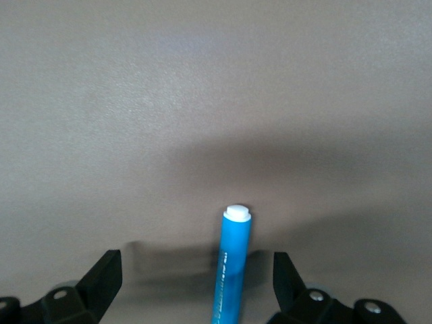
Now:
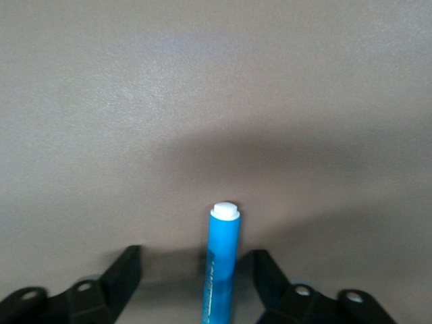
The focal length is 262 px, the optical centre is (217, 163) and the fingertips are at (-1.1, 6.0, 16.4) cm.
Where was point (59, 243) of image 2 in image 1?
[79, 240]
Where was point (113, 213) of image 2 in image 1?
[131, 213]
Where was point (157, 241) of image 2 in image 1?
[172, 240]
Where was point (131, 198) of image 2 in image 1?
[148, 199]
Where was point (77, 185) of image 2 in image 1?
[99, 186]
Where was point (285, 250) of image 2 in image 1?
[293, 250]
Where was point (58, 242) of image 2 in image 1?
[78, 239]
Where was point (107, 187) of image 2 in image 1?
[126, 189]
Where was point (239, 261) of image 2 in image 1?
[249, 260]
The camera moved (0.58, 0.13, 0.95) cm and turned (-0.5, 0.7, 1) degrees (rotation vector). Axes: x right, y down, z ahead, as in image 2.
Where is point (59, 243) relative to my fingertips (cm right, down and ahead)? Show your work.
In image 1: (79, 240)
Lens distortion: small
Corrected for the turn = (79, 240) rotated by (0.5, -0.7, -1) degrees = (77, 240)
Disparity in x = 77 - 59 = 18 px
Pixels from centre = 77 - 217 = -140 px
Depth = (focal length * move right - pixels from centre * move ahead) / disparity = (262 * 0.58 - (-140) * 0.95) / 18 = (151.96 - (-133)) / 18 = 284.96 / 18 = 15.8 cm
Right of the camera = (x - centre x) * depth / focal length = (59 - 217) * 15.8 / 262 = -9.5 cm
Down from the camera = (y - centre y) * depth / focal length = (243 - 163) * 15.8 / 262 = 4.8 cm
Offset = (right, down, depth) - fingertips = (-9.5, 4.8, 15.8) - (-1.1, 6.0, 16.4) = (-8.4, -1.2, -0.6) cm
Between the fingers? no
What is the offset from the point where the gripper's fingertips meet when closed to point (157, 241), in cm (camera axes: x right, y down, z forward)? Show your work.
In image 1: (172, 240)
Lens distortion: small
Corrected for the turn = (172, 240) rotated by (0.5, -0.7, -1) degrees = (170, 238)
Disparity in x = 170 - 157 = 13 px
Pixels from centre = 170 - 217 = -47 px
Depth = (focal length * move right - pixels from centre * move ahead) / disparity = (262 * 0.58 - (-47) * 0.95) / 13 = (151.96 - (-44.65)) / 13 = 196.61 / 13 = 15.1 cm
Right of the camera = (x - centre x) * depth / focal length = (157 - 217) * 15.1 / 262 = -3.5 cm
Down from the camera = (y - centre y) * depth / focal length = (241 - 163) * 15.1 / 262 = 4.5 cm
Offset = (right, down, depth) - fingertips = (-3.5, 4.5, 15.1) - (-1.1, 6.0, 16.4) = (-2.4, -1.5, -1.3) cm
Between the fingers? maybe
